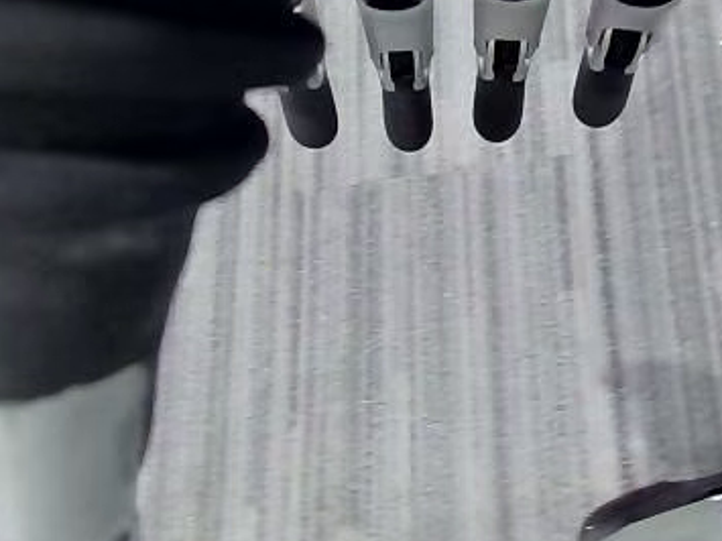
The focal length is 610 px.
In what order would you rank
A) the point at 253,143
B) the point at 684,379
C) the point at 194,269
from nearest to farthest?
the point at 253,143
the point at 684,379
the point at 194,269

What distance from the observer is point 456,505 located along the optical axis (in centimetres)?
56.2

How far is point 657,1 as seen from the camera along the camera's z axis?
11.3 cm

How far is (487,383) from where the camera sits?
0.567m

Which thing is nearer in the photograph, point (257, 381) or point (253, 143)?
point (253, 143)

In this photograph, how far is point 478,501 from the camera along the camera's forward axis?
0.555 metres

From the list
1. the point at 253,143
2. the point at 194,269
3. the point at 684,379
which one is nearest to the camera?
the point at 253,143

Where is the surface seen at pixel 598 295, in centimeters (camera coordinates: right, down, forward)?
(21.3, 2.2, 53.9)

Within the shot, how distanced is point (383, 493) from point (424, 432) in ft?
0.226

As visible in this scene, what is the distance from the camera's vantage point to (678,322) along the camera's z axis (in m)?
0.513

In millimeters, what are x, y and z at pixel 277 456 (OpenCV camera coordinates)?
(-82, 186, 635)

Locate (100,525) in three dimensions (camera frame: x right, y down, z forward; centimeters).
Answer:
(-3.2, 3.1, 7.9)

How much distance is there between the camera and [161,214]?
2.55 inches

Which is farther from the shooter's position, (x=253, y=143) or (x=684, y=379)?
(x=684, y=379)

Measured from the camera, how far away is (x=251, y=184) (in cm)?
71.0

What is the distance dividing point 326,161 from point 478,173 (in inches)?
6.87

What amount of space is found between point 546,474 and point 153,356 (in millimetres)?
521

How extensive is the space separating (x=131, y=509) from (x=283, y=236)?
23.61 inches

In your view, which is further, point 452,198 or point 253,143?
point 452,198

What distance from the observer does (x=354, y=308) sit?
0.630m

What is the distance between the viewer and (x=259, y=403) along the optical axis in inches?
25.66

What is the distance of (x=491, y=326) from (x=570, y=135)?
0.198 meters

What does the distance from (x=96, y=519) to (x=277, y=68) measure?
0.190ft
